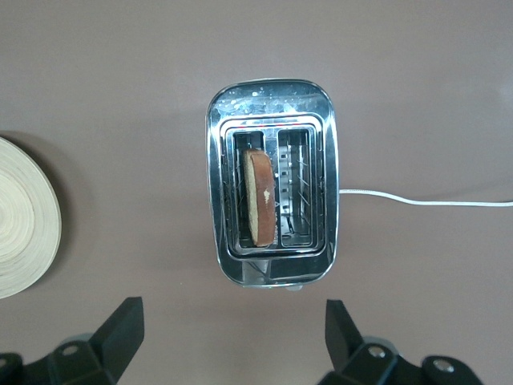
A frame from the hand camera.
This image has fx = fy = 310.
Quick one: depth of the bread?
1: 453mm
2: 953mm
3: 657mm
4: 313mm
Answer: 4
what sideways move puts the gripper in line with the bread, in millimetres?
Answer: right by 13mm
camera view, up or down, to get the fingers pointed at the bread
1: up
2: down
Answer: 1
